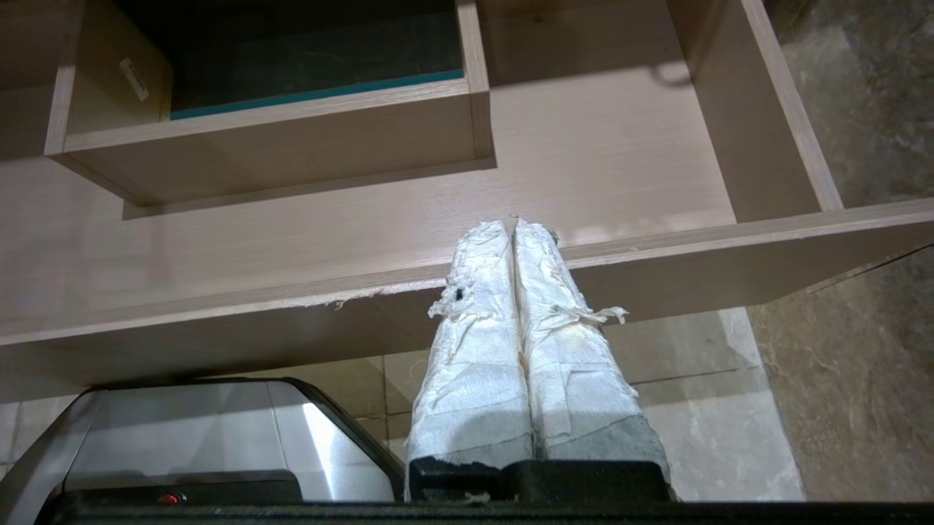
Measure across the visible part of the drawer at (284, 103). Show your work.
Physical size ≈ 41.9 cm
Endpoints: (55, 103), (487, 103)
Size in pixels = 487 - 55 = 432 px
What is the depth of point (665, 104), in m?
0.54
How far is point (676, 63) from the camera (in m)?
0.55
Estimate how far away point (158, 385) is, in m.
0.49
